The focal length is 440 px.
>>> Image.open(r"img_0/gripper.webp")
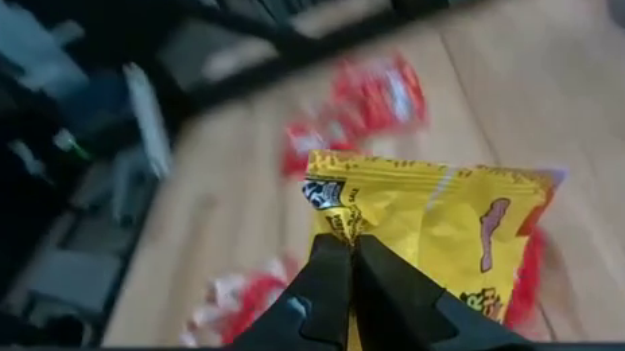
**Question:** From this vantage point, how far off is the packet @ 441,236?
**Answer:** 5 inches from the camera.

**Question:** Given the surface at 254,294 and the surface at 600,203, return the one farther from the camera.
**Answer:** The surface at 254,294, by depth.

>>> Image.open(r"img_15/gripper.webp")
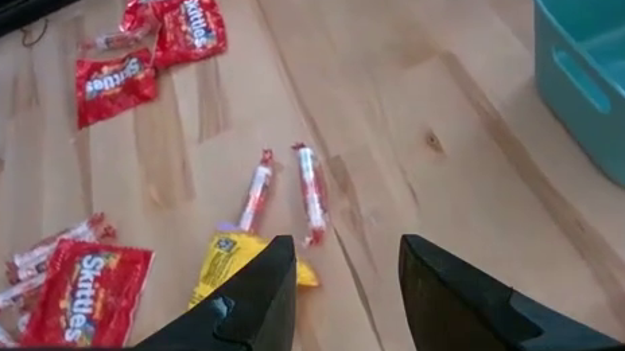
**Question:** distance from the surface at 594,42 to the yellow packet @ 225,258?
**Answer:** My estimate is 11 inches.

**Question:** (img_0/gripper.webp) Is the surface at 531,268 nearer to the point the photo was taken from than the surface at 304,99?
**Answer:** yes

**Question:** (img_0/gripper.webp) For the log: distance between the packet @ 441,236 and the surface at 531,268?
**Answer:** It comes to 7 inches.

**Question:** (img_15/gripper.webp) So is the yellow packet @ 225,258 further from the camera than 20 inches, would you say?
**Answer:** no

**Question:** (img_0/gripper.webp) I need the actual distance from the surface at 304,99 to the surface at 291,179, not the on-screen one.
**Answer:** Somewhere around 6 inches.

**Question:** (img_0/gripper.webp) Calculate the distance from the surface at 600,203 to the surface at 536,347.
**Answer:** I'd say 12 inches.

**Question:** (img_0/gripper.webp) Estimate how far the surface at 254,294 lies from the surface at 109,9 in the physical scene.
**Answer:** They're about 17 inches apart.

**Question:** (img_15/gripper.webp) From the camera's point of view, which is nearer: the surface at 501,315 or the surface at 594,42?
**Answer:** The surface at 501,315 is nearer.

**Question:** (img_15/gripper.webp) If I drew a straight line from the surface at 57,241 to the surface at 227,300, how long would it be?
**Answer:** I'd say 12 inches.

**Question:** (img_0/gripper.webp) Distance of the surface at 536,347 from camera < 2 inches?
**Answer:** yes

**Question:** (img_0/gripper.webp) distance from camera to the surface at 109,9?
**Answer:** It's about 22 inches away.

